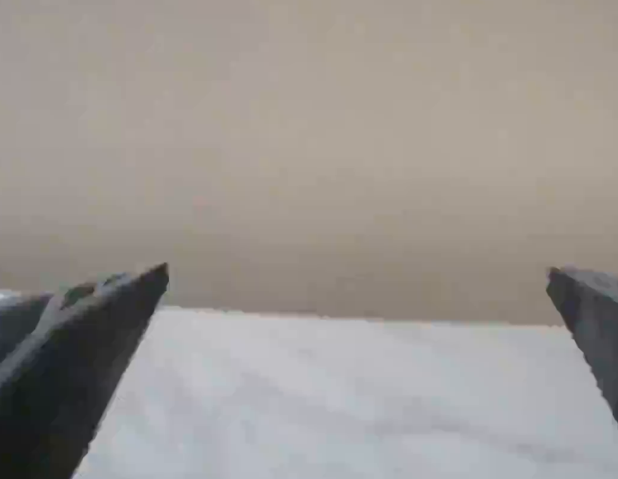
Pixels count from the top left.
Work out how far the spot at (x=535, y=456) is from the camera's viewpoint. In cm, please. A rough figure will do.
roughly 55 cm
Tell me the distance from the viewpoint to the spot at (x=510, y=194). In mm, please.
roughly 1009 mm
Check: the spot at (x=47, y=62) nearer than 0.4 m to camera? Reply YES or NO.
NO
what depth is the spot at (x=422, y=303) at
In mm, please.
roughly 1063 mm
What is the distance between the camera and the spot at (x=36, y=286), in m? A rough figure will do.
roughly 1.13 m
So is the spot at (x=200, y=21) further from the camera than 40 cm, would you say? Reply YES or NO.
YES
